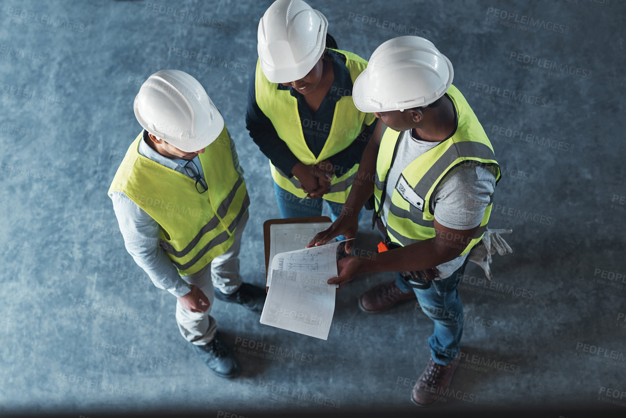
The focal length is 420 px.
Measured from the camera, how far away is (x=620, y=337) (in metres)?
2.97

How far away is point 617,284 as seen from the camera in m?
3.12

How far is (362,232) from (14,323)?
9.26 feet

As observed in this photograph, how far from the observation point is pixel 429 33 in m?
4.06

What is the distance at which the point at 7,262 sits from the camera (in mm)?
3451

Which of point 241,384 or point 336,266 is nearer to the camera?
point 336,266

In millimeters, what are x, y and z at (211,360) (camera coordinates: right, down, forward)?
(-707, 1056, 2914)

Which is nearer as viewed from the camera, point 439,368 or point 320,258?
point 320,258

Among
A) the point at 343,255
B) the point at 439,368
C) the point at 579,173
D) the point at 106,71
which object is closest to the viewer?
the point at 343,255

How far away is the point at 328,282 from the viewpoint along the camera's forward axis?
1858mm

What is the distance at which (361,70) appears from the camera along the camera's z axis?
6.85ft

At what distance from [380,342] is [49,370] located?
2435 millimetres

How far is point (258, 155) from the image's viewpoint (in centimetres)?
373

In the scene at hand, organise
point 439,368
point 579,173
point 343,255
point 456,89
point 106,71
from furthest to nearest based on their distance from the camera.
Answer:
1. point 106,71
2. point 579,173
3. point 439,368
4. point 343,255
5. point 456,89

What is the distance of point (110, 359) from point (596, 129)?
4.38 metres

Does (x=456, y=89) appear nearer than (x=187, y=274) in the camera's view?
Yes

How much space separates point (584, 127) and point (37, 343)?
481 cm

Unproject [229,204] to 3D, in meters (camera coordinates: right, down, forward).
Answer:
(-0.46, -0.03, 2.31)

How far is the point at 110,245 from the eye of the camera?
11.3ft

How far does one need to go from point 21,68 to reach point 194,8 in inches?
73.2

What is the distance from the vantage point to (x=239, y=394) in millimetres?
2926

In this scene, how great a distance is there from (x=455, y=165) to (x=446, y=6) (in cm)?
329

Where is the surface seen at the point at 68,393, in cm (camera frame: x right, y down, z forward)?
(-175, 132, 299)
